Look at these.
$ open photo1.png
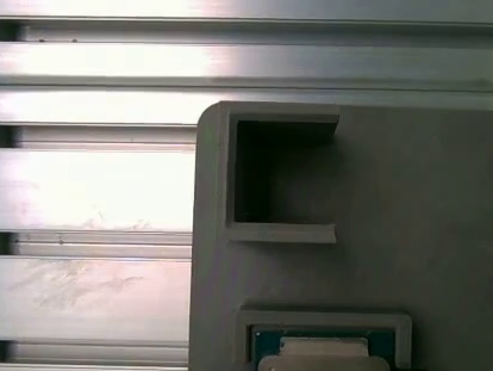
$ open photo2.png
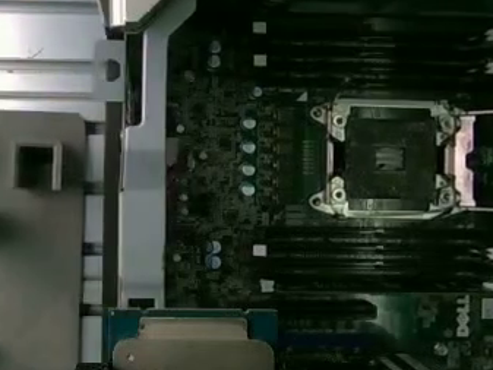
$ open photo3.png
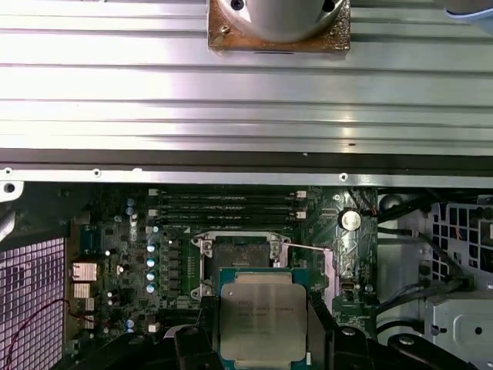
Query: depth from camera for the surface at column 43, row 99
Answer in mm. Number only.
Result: 341
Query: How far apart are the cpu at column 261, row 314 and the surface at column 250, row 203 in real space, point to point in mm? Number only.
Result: 172
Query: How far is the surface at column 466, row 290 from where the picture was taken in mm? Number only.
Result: 252
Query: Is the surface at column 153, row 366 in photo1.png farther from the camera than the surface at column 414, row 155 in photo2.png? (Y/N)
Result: N
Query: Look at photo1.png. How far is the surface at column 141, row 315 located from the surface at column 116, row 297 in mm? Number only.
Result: 11
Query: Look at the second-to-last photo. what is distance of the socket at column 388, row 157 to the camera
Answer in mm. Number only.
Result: 385
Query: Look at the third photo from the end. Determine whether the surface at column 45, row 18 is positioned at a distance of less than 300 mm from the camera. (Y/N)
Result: Y
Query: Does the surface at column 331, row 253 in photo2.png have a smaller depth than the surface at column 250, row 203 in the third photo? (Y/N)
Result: N
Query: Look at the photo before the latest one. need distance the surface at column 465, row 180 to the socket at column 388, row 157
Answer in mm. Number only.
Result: 48
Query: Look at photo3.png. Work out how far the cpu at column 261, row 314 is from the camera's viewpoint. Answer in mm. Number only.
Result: 151
